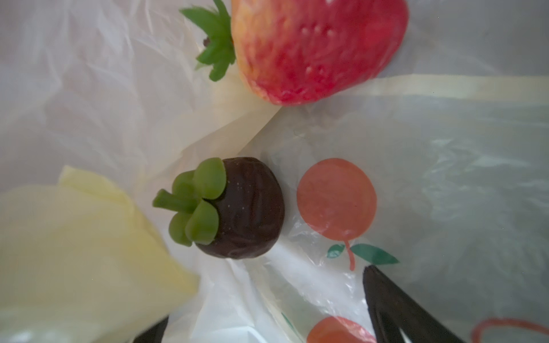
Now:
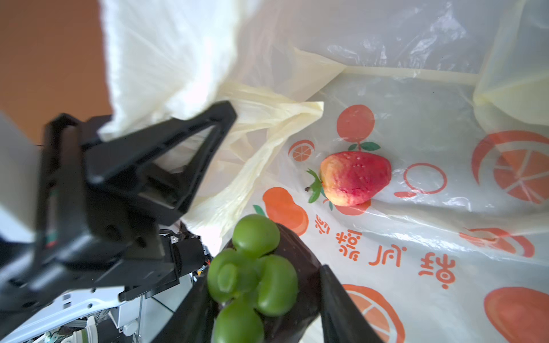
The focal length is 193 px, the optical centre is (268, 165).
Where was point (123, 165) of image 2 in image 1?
moved
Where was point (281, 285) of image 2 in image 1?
moved
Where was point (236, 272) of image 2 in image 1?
moved
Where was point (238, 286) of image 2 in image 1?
moved
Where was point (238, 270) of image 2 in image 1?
moved
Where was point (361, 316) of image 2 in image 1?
on the gripper
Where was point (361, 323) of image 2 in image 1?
on the gripper
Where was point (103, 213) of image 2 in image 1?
moved
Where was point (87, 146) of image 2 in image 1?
moved
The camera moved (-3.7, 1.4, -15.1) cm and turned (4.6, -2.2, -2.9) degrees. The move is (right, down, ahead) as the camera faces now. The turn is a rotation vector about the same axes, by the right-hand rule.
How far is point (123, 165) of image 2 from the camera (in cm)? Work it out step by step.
Same point in image 1: it moved, so can't triangulate
Estimated depth ≈ 9.1 cm
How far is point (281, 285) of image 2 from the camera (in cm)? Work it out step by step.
Same point in image 1: it moved, so can't triangulate
Estimated depth ≈ 7.1 cm
